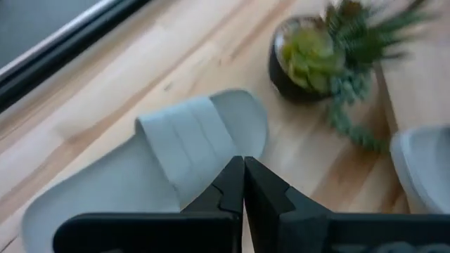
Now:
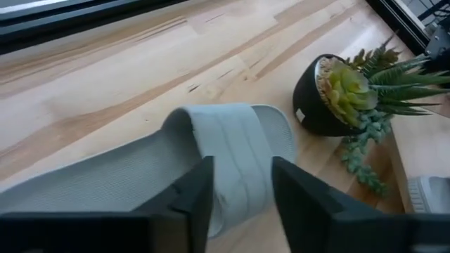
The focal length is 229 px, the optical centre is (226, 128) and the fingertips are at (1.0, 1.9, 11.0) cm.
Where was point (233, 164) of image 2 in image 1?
[186, 159]
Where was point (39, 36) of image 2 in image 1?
[39, 76]
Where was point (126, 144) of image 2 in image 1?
[107, 153]
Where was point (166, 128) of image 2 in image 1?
[139, 133]
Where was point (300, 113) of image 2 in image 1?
[275, 87]
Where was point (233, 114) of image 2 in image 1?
[187, 113]
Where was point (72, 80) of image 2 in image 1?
[69, 106]
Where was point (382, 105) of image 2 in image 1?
[353, 61]
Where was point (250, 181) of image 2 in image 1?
[203, 169]
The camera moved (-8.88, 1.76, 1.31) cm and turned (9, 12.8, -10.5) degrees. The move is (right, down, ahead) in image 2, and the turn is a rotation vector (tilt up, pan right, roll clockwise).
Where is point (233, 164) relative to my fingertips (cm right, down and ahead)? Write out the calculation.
In image 1: (186, 159)
Lens distortion: small
Corrected for the turn = (186, 159) rotated by (-9, -12.8, 10.5) degrees = (119, 187)
Disparity in x = 119 - 233 = -114 px
Pixels from centre = 119 - 226 = -107 px
Depth = (focal length * move right - pixels from centre * move ahead) / disparity = (229 * (-8.88) - (-107) * 1.31) / (-114) = (-2033.52 - (-140.17)) / (-114) = -1893.35 / (-114) = 16.6 cm
Right of the camera = (x - centre x) * depth / focal length = (233 - 226) * 16.6 / 229 = 0.5 cm
Down from the camera = (y - centre y) * depth / focal length = (164 - 128) * 16.6 / 229 = 2.6 cm
Offset = (right, down, depth) - fingertips = (0.5, 2.6, 16.6) - (1.0, 1.9, 11.0) = (-0.5, 0.7, 5.6) cm
Between the fingers? no
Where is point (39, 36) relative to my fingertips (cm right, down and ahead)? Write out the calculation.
In image 1: (39, 76)
Lens distortion: small
Corrected for the turn = (39, 76) rotated by (-9, -12.8, 10.5) degrees = (-43, 60)
Disparity in x = -43 - 39 = -82 px
Pixels from centre = -43 - 226 = -269 px
Depth = (focal length * move right - pixels from centre * move ahead) / disparity = (229 * (-8.88) - (-269) * 1.31) / (-82) = (-2033.52 - (-352.39)) / (-82) = -1681.13 / (-82) = 20.5 cm
Right of the camera ~ -17.1 cm
Down from the camera ~ -8.4 cm
Offset = (right, down, depth) - fingertips = (-17.1, -8.4, 20.5) - (1.0, 1.9, 11.0) = (-18.1, -10.3, 9.5) cm
Between the fingers? no
